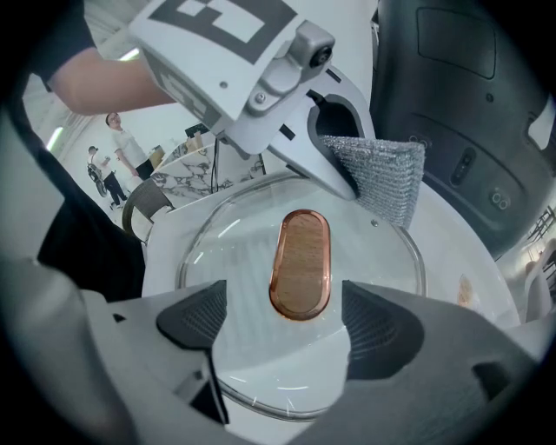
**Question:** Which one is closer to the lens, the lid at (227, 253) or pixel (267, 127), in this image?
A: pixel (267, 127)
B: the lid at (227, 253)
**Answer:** A

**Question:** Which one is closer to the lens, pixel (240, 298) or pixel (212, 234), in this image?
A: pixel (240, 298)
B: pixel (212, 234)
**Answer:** A

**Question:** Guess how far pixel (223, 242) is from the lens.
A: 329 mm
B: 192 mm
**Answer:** B

